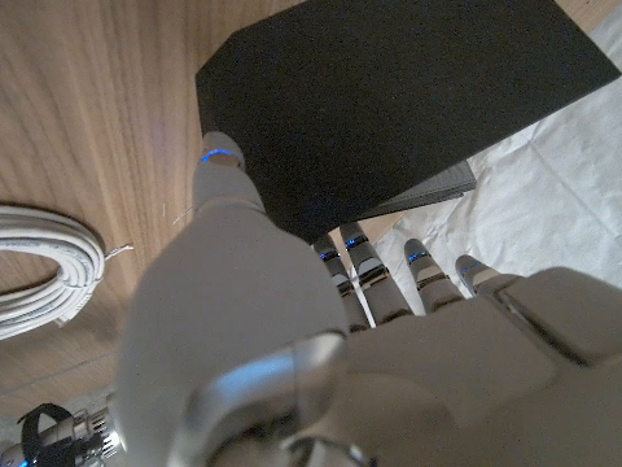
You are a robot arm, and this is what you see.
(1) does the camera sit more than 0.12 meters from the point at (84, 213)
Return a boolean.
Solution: true
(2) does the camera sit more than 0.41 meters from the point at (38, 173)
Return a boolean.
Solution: false
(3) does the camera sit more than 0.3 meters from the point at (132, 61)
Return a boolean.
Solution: false
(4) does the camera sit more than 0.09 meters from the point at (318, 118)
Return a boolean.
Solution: true
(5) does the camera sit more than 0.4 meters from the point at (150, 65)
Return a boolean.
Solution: false
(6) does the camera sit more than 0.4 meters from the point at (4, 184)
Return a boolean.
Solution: false
